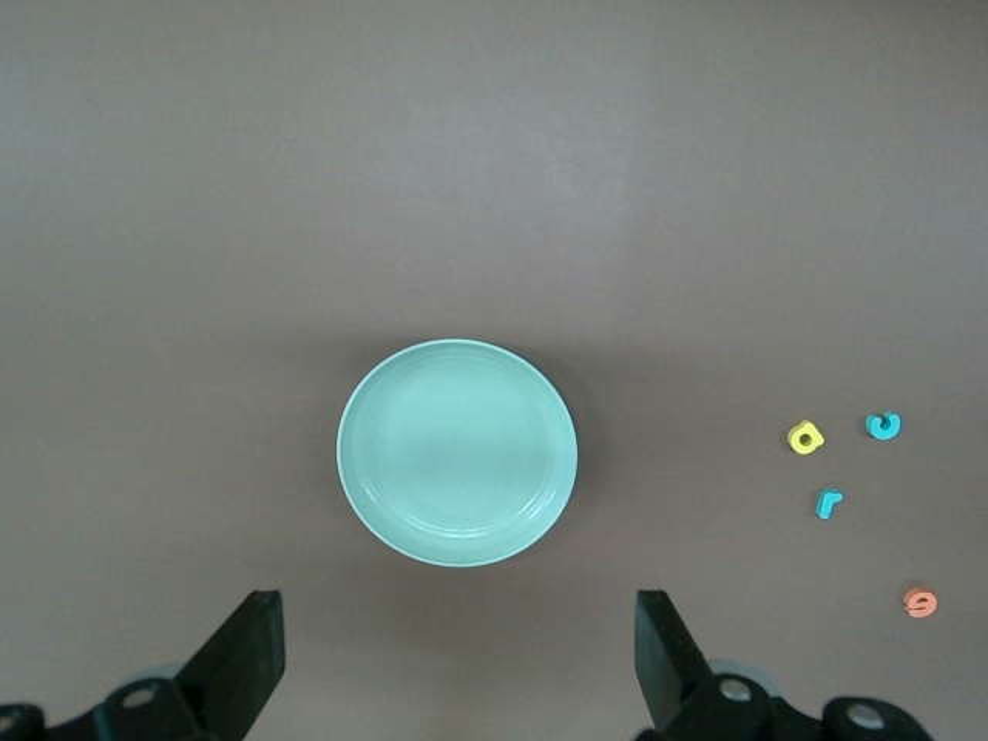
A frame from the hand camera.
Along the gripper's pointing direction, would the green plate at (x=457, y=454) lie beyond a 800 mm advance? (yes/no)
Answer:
no
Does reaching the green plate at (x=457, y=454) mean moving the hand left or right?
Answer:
left
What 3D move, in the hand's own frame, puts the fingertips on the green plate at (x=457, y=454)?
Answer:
left 26 mm, down 35 mm, forward 347 mm
